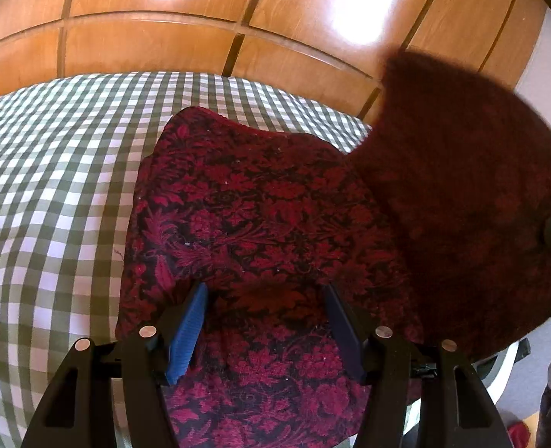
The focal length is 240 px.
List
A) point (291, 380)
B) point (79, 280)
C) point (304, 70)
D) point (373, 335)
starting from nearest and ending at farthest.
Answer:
1. point (373, 335)
2. point (291, 380)
3. point (79, 280)
4. point (304, 70)

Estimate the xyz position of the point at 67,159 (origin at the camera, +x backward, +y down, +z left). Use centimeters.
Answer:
(-16.3, -6.6, 20.9)

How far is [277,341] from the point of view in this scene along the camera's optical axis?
101mm

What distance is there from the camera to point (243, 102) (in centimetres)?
34.6

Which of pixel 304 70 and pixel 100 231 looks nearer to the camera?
pixel 100 231

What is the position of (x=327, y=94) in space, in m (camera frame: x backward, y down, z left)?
(-0.501, -0.312, -0.129)

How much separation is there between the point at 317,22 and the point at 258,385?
556 mm

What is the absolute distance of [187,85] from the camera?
322 millimetres

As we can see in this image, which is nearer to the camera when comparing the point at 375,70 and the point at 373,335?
the point at 373,335

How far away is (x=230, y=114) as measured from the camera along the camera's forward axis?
1.031 ft

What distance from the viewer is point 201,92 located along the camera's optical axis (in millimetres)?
324

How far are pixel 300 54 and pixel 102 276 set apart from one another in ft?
1.67

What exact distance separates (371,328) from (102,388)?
0.319ft

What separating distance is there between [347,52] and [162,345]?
59.3 centimetres

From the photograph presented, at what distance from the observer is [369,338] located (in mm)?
73

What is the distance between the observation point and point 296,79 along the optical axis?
44.9cm

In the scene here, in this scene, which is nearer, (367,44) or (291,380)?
(291,380)

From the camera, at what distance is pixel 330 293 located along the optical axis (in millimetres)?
107

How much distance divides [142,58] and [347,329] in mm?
486

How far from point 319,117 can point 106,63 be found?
0.43 meters

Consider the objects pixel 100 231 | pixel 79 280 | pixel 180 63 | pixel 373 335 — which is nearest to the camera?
pixel 373 335

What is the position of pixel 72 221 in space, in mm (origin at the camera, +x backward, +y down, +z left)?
(-136, -2, 159)

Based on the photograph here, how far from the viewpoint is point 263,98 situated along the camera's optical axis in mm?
381
